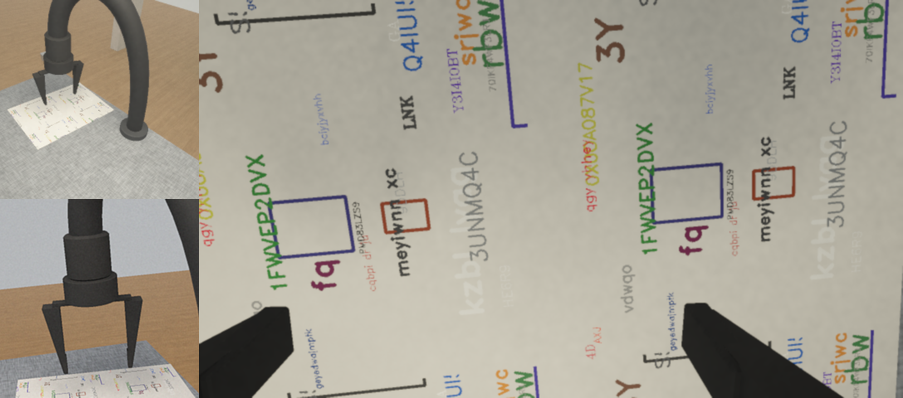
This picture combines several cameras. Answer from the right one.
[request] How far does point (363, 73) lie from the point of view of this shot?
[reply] 16.0 centimetres
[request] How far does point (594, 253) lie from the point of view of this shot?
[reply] 17.7 centimetres
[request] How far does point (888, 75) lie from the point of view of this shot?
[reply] 17.3 centimetres
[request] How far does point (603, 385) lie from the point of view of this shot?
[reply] 18.6 centimetres
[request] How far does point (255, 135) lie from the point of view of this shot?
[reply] 16.2 centimetres
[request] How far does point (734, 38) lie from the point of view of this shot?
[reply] 16.7 centimetres
